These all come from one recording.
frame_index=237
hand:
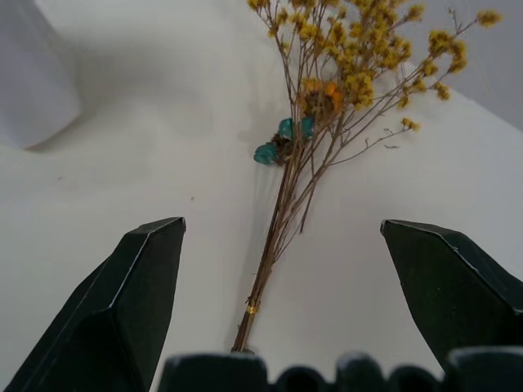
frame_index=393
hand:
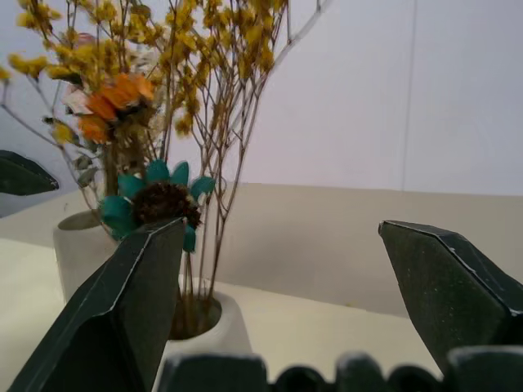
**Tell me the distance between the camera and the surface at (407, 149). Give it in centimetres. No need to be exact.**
62

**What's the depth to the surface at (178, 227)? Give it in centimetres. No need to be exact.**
10

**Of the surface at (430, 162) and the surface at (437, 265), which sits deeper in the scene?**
surface at (430, 162)

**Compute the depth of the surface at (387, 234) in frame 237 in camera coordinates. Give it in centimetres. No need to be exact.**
10

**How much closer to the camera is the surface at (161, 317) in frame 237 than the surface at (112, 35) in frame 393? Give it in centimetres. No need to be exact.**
16

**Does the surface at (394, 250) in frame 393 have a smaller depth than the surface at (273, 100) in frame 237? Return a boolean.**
True

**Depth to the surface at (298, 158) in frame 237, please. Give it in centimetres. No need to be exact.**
25

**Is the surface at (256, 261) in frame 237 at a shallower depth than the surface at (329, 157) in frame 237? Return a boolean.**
True

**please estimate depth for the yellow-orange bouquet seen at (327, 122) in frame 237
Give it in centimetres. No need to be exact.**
26

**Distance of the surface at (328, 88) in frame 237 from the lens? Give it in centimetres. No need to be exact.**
25

